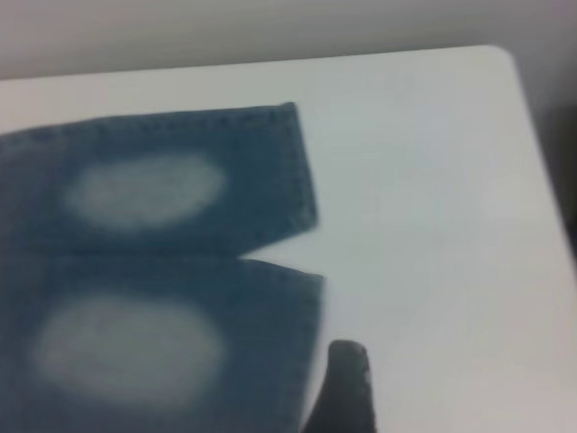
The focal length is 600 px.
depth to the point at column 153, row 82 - 762mm
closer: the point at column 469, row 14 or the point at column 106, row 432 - the point at column 106, row 432
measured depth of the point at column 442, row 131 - 655mm
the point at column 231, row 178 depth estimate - 660mm
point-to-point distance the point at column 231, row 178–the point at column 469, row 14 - 391mm
